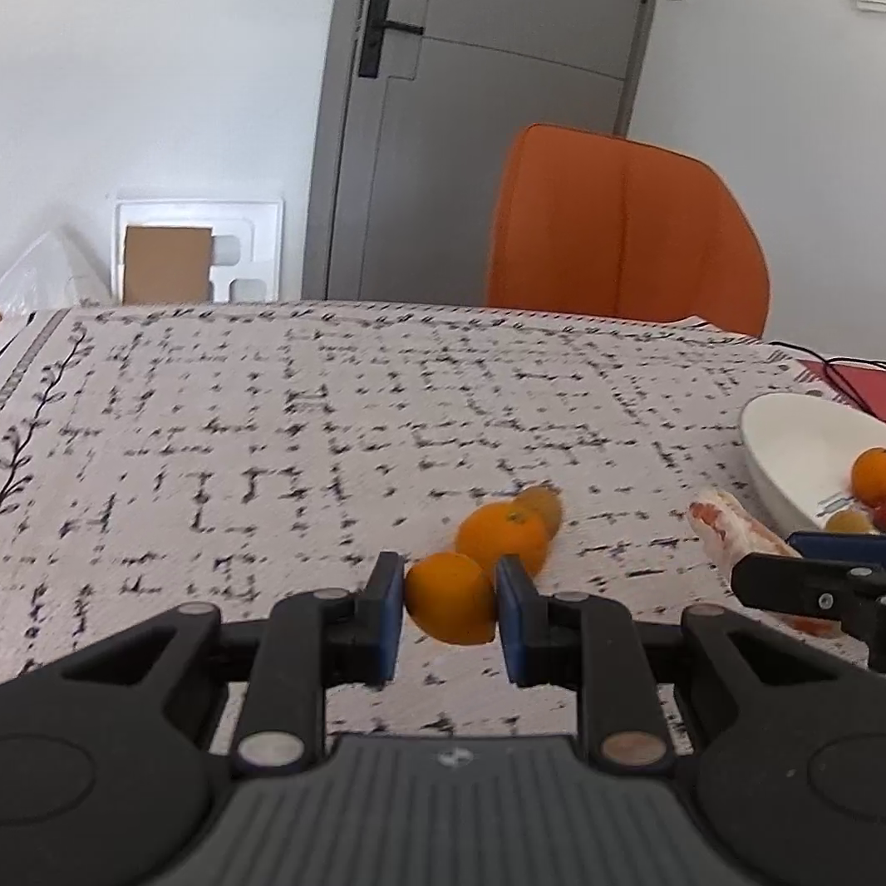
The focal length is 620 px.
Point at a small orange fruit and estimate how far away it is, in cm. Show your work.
Position in the image: (499, 529)
Endpoints: (455, 542), (548, 537)
Apparent size = sqrt((548 - 455)^2 + (542 - 537)^2) = 93 px
Real size: about 3.9 cm
Distance = focal length * real size / apparent size = 620 * 3.9 / 93 = 26.0 cm
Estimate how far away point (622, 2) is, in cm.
144.1
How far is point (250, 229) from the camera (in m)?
1.541
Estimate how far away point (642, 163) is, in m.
0.829
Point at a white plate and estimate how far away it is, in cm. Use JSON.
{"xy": [803, 442], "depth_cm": 38.5}
